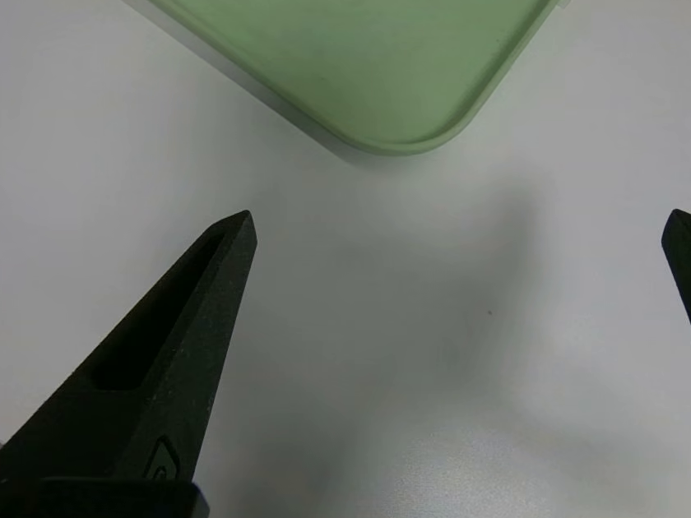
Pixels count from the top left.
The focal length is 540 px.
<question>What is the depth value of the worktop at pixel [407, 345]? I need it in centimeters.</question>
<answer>18.8 cm</answer>
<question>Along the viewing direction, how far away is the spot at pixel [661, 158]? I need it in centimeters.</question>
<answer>20.6 cm</answer>
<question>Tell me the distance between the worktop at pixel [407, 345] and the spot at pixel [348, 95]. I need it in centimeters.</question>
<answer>9.5 cm</answer>
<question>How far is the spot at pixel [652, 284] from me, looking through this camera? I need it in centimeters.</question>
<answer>19.6 cm</answer>
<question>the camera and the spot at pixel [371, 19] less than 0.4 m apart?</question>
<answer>yes</answer>
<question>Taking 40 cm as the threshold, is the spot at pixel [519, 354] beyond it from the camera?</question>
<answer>no</answer>
